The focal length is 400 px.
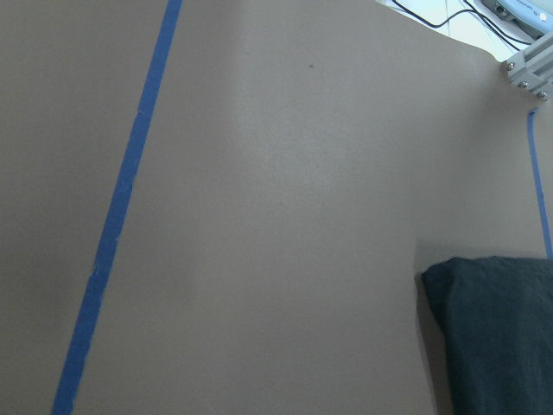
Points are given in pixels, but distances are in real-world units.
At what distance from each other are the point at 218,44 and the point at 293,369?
9.57 inches

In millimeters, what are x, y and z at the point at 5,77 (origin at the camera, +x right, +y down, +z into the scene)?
(-163, -80, 240)

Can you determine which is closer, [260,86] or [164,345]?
[164,345]

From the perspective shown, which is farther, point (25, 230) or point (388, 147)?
point (388, 147)

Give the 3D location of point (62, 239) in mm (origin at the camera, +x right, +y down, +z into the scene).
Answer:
(-120, 16, 225)

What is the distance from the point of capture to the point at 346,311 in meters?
0.28

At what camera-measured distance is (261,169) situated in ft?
0.96

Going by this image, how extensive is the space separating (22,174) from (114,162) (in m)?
0.05

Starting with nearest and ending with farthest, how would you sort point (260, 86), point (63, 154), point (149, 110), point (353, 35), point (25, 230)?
point (25, 230)
point (63, 154)
point (149, 110)
point (260, 86)
point (353, 35)

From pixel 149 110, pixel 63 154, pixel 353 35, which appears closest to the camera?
pixel 63 154

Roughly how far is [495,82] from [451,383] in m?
0.34

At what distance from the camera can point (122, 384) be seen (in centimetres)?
21.4

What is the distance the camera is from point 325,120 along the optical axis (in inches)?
13.08

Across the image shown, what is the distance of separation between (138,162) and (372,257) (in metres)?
0.18

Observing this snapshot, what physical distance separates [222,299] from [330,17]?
27.9 cm

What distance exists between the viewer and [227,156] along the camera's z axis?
0.28 meters

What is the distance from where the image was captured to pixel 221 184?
276 mm

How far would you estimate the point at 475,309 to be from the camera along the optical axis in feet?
1.00

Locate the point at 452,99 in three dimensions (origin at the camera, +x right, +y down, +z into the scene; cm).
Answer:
(18.0, -11.3, 41.2)

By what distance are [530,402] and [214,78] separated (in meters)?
0.34

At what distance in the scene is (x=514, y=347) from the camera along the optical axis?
310 millimetres

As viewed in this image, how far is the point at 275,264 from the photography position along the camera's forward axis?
27.3 cm
